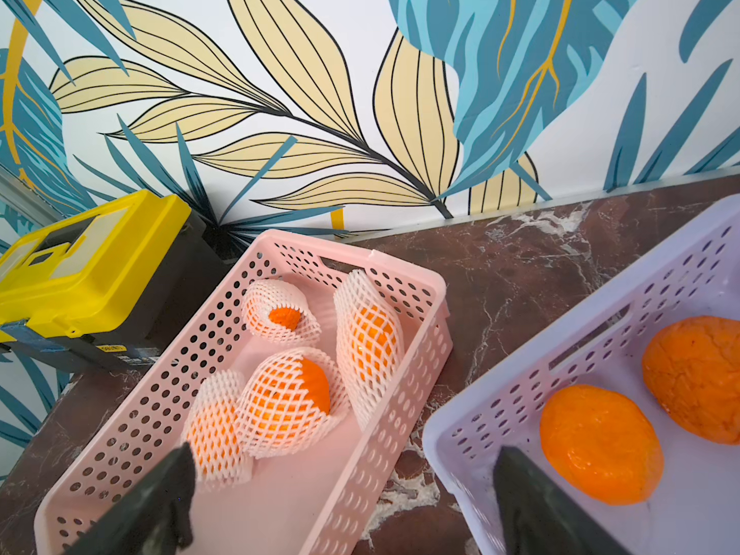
Prompt: The pink basket at x=283, y=524: lateral and vertical shift needed to align the TCP?
Response: 5.0 cm left / 22.4 cm down

Prompt: Test item: indicate whether the orange at x=599, y=439 is located left or right of the gripper.
Response: right

Prompt: Quick sanity check: is the purple basket at x=738, y=513 closer than 20 cm to the end effector tips?
Response: no

Prompt: After going 20 cm forward, am I still short of the pink basket at x=283, y=524?
Response: no

